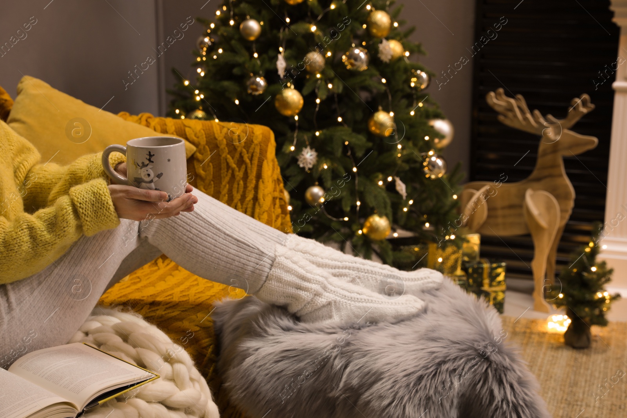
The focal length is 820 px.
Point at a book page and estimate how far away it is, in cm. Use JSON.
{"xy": [75, 371], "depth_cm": 111.2}
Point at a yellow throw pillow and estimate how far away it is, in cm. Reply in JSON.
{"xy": [69, 123], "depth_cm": 152.9}
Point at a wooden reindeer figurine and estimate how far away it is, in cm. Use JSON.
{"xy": [536, 190], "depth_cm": 222.1}
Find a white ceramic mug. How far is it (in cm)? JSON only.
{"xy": [151, 164], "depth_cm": 110.5}
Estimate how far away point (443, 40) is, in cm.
252.8
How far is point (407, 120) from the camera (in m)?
2.016
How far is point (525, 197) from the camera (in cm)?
220.1
